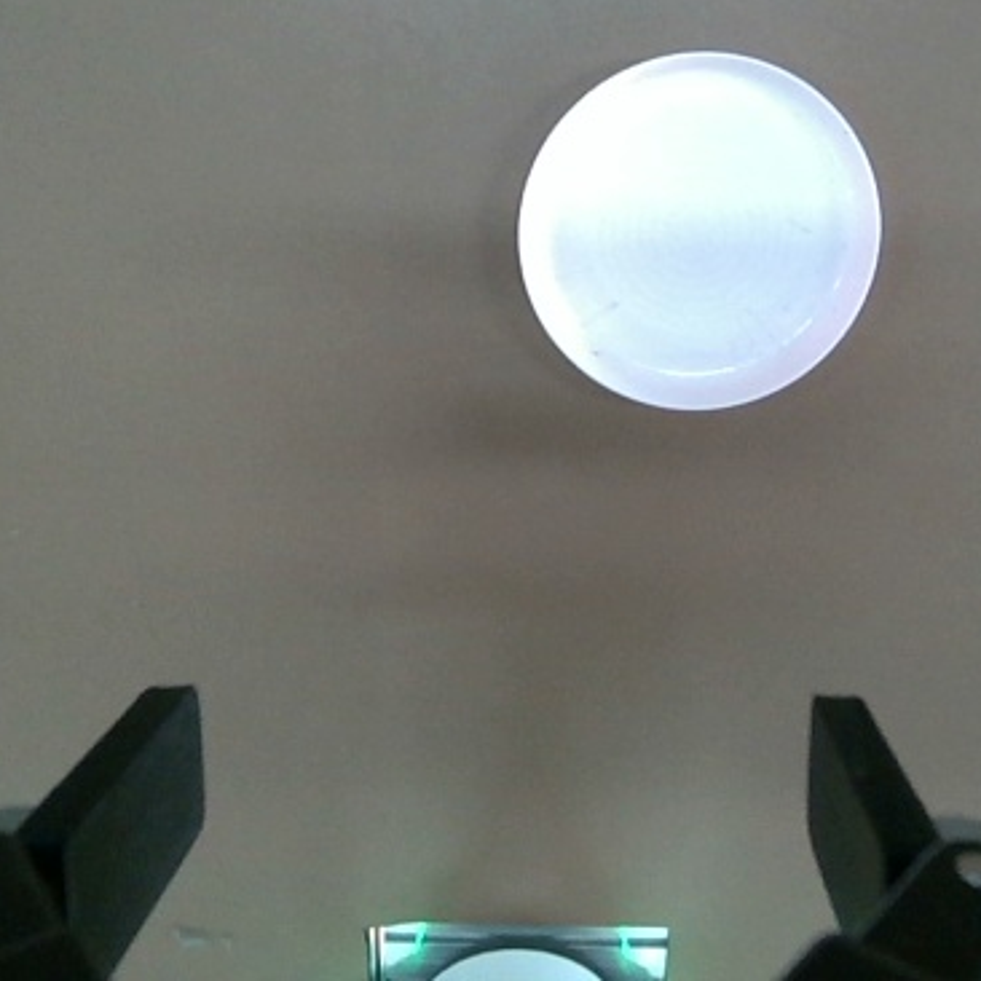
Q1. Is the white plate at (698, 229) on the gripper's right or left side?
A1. The answer is right.

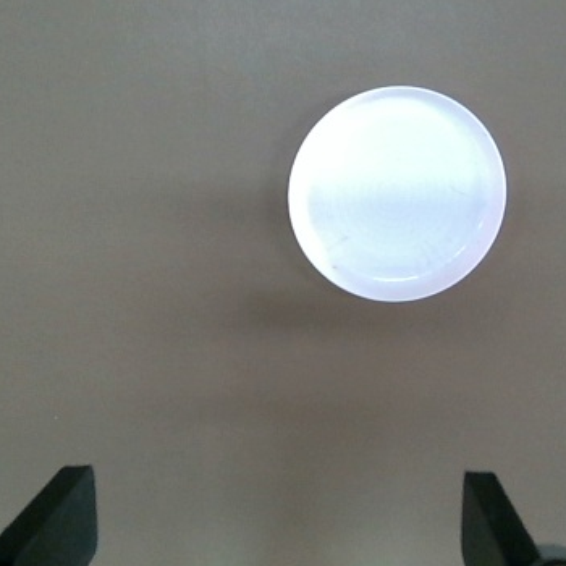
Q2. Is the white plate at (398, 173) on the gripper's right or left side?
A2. The answer is right.

